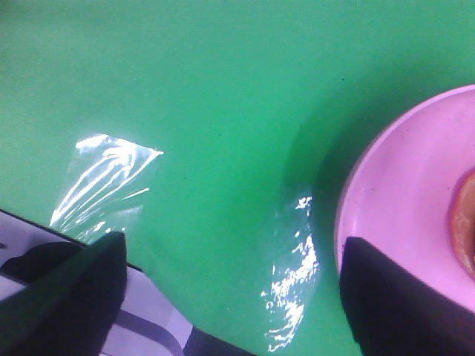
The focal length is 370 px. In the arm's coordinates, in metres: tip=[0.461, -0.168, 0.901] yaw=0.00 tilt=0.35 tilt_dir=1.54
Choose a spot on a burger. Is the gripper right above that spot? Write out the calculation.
Burger: pixel (463, 222)
Going straight down, the gripper lands at: (230, 208)
Gap right in the image ≈ 0.157 m
Gap up in the image ≈ -0.009 m
Image right, in the arm's axes = (cos(yaw), sin(yaw)) = (cos(0.00), sin(0.00)) = (1.000, 0.000)
Image up, in the arm's axes = (-sin(yaw), cos(yaw)) = (0.000, 1.000)
Move = gap right × image right + gap up × image up = 0.157 × (1.000, 0.000) + (-0.009) × (0.000, 1.000) = (0.157, -0.009) m
Goal = tip + move = (0.461, -0.168) + (0.157, -0.009) = (0.618, -0.177) m
Length of the move = √(0.157² + (-0.009)²) = 0.157 m
Lined up (within 0.02 m)? 0.157 ≥ 0.02, so no
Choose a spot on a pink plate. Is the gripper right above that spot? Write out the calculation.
Pink plate: pixel (392, 215)
Going straight down, the gripper lands at: (230, 208)
Gap right in the image ≈ 0.109 m
Gap up in the image ≈ -0.004 m
Image right, in the arm's axes = (cos(yaw), sin(yaw)) = (cos(0.00), sin(0.00)) = (1.000, 0.000)
Image up, in the arm's axes = (-sin(yaw), cos(yaw)) = (0.000, 1.000)
Move = gap right × image right + gap up × image up = 0.109 × (1.000, 0.000) + (-0.004) × (0.000, 1.000) = (0.109, -0.004) m
Goal = tip + move = (0.461, -0.168) + (0.109, -0.004) = (0.570, -0.172) m
Length of the move = √(0.109² + (-0.004)²) = 0.109 m
Lined up (within 0.02 m)? 0.109 ≥ 0.02, so no
